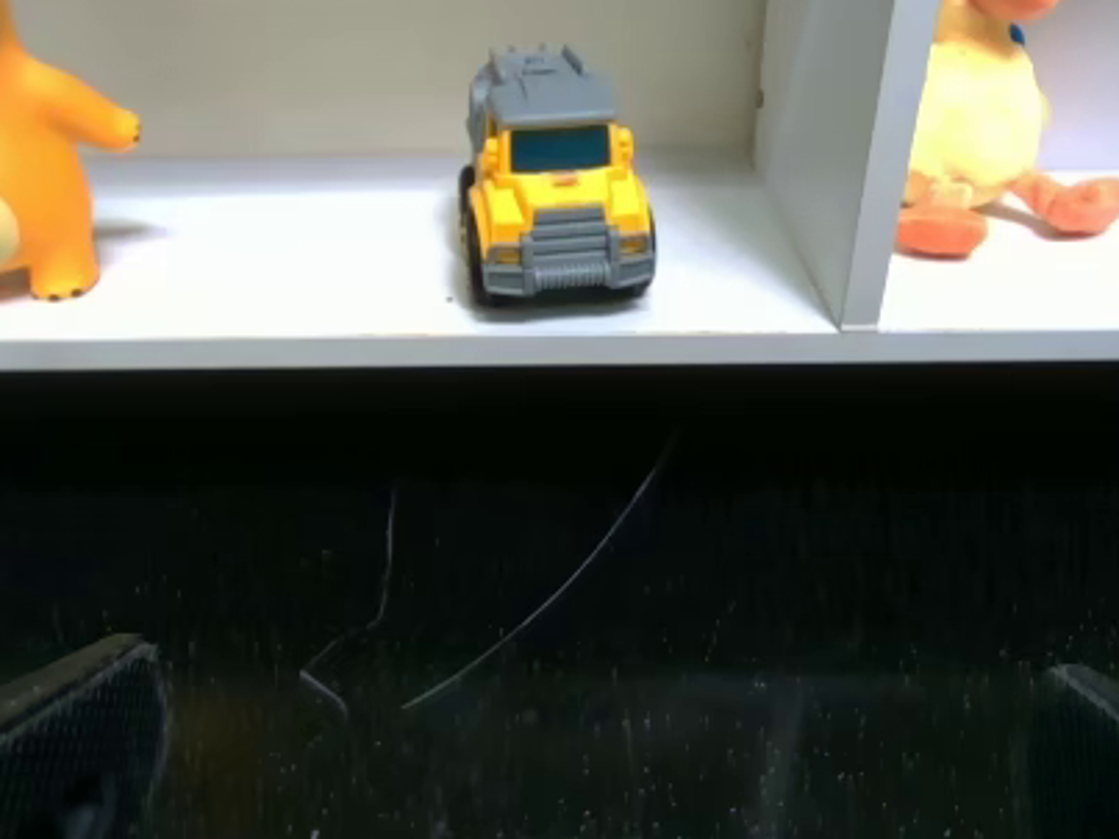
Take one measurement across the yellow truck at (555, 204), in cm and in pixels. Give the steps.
Real size ~ 8.2 cm
Endpoints: (546, 52), (561, 290)
Apparent size = sqrt((561 - 546)**2 + (290 - 52)**2) = 238 px
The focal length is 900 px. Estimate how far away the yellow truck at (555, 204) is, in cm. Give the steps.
Distance = focal length * real size / apparent size = 900 * 8.2 / 238 = 31.0 cm
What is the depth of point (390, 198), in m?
0.40
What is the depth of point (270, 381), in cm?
45.7
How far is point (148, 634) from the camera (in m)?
0.31
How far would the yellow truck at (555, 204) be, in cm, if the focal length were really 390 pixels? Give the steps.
Distance = focal length * real size / apparent size = 390 * 8.2 / 238 = 13.4 cm
